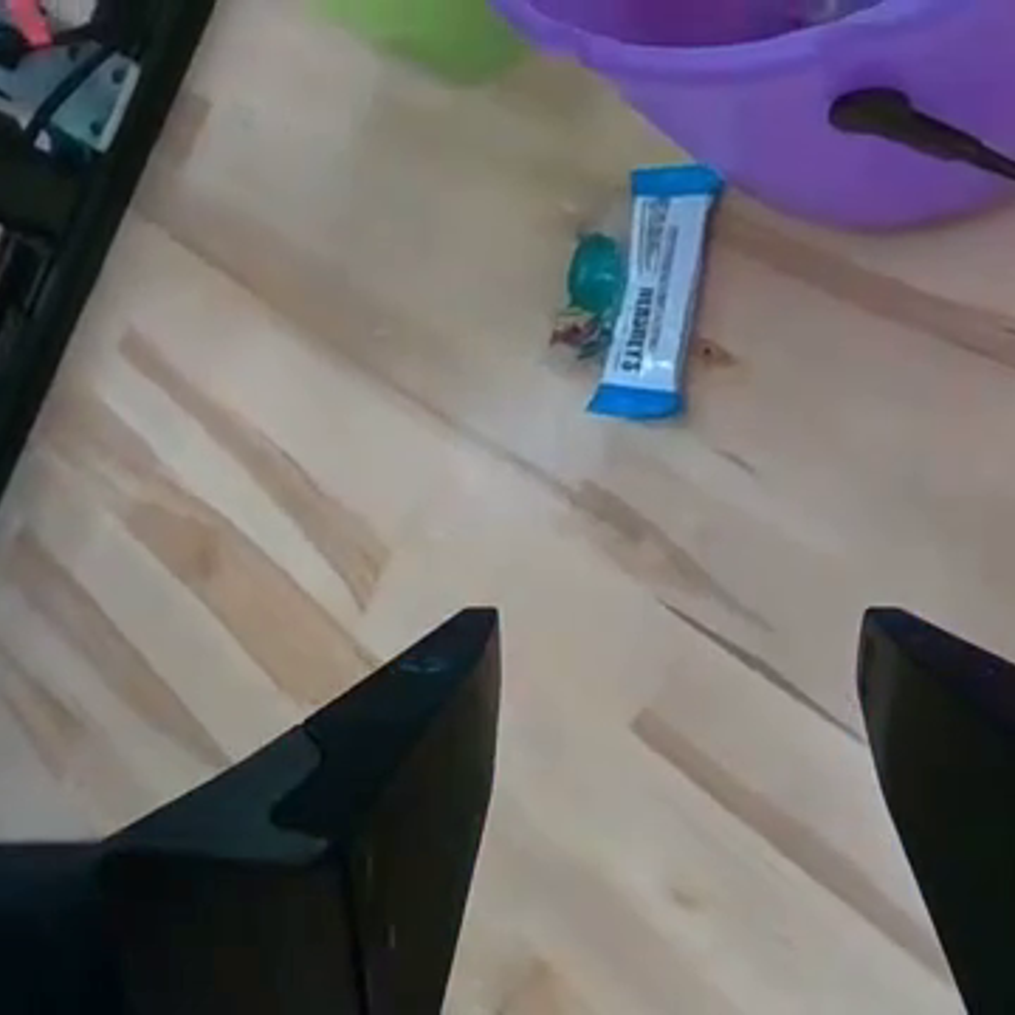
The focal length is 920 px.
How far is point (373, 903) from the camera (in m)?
0.062
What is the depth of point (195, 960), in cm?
3.9
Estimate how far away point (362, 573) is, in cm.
39.0
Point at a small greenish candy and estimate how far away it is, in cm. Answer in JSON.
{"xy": [599, 274], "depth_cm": 34.0}
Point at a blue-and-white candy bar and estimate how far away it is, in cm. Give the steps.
Pixel: (655, 328)
Edge pixels: (634, 419), (677, 168)
Size in the image = √((677 − 634)² + (419 − 168)²) = 255 px
Actual size ≈ 9.1 cm
Depth = focal length × actual size ÷ size in the image = 920 × 9.1 ÷ 255 = 32.8 cm
